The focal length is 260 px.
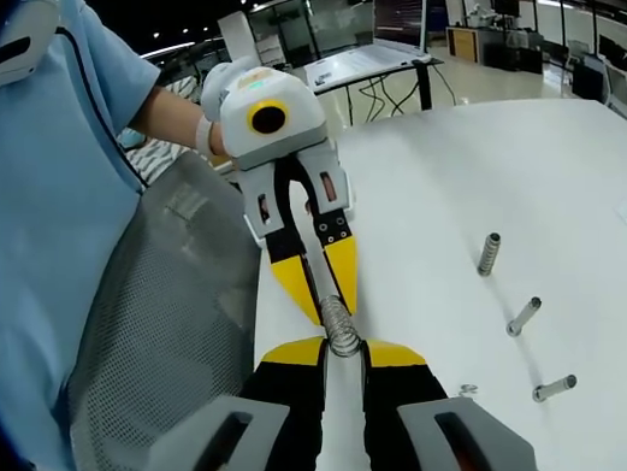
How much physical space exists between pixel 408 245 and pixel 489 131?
352 millimetres

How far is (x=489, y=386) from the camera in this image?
15.6cm

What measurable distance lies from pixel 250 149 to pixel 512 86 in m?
3.94

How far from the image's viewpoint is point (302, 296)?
165mm

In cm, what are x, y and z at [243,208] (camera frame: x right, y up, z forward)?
(-11.1, 4.1, 39.5)

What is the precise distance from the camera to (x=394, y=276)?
0.27 metres

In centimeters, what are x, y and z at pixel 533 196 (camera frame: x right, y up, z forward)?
(31.8, 5.5, 26.6)

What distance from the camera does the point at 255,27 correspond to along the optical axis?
13.927 feet

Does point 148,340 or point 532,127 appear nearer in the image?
point 148,340

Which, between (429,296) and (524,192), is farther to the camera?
(524,192)

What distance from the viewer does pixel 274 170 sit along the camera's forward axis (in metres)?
0.18

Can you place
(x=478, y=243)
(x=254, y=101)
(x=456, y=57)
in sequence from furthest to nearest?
(x=456, y=57) → (x=478, y=243) → (x=254, y=101)

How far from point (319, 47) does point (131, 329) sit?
6.04 meters

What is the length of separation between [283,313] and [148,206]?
0.701 feet

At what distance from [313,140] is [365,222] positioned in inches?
7.57

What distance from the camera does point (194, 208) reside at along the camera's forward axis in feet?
1.07

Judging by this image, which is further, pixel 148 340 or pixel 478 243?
pixel 478 243

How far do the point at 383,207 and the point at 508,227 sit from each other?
0.18 m

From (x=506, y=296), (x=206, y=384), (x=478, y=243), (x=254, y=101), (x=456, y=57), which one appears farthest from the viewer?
(x=456, y=57)

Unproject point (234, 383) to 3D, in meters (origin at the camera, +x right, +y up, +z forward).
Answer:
(-0.095, -0.170, 0.249)

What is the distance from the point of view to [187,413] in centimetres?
19.0

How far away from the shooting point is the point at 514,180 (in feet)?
0.99

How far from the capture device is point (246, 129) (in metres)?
0.14
